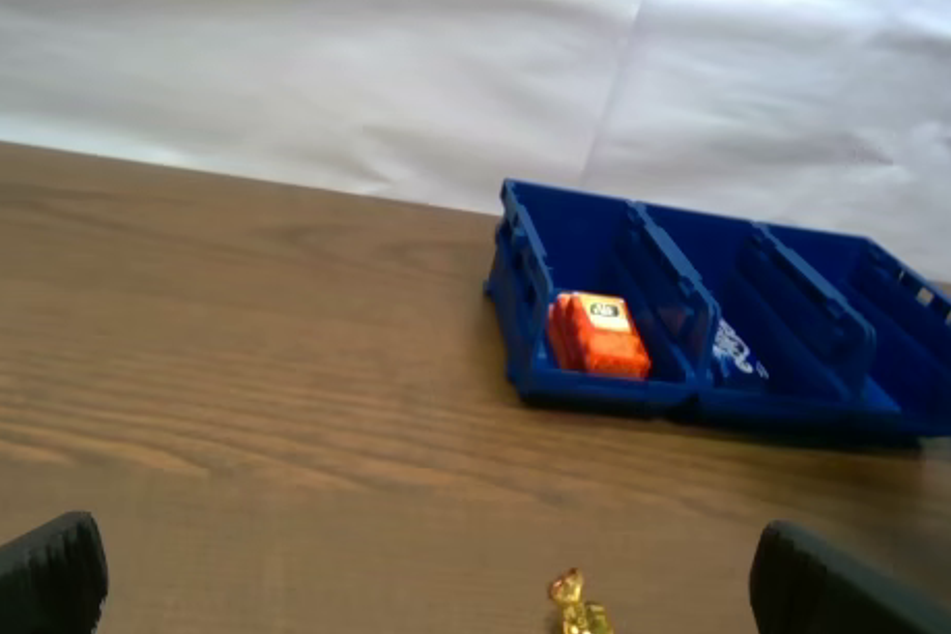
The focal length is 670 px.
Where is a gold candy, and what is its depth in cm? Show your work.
Position in the image: (581, 624)
Edges: (558, 631), (607, 621)
Apparent size = sqrt((607 - 558)^2 + (631 - 621)^2) = 50 px
Actual size: about 2.1 cm
Distance = focal length * actual size / apparent size = 670 * 2.1 / 50 = 28.1 cm
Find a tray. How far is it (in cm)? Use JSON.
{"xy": [802, 405], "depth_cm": 39.5}
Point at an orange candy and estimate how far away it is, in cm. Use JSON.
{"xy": [599, 336], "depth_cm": 39.2}
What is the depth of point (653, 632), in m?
0.286
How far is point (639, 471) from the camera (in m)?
0.370
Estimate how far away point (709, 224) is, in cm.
50.2
